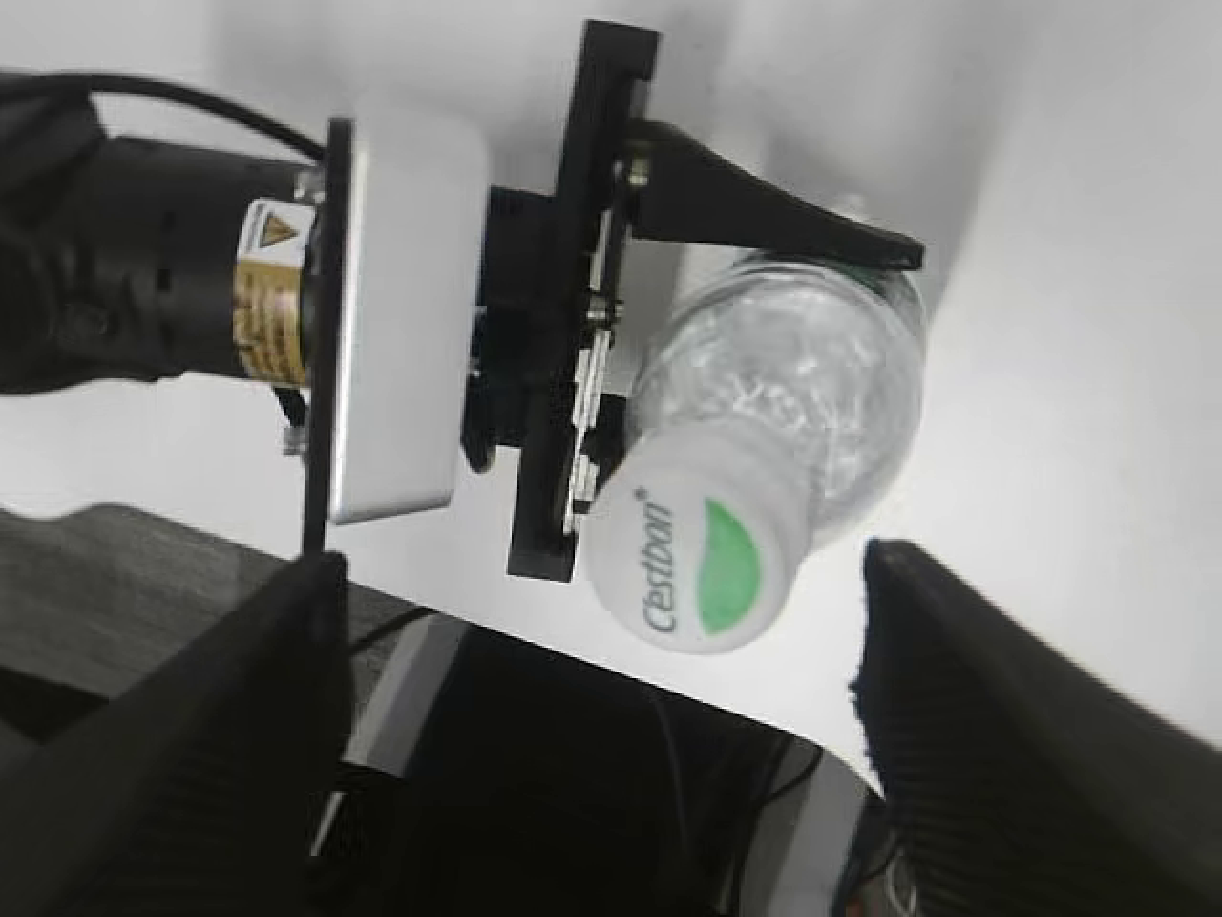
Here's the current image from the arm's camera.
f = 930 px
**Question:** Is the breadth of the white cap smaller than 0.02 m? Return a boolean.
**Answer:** False

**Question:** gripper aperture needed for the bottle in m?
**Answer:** Approximately 0.055 m.

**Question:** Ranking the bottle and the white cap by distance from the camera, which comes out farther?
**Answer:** The bottle.

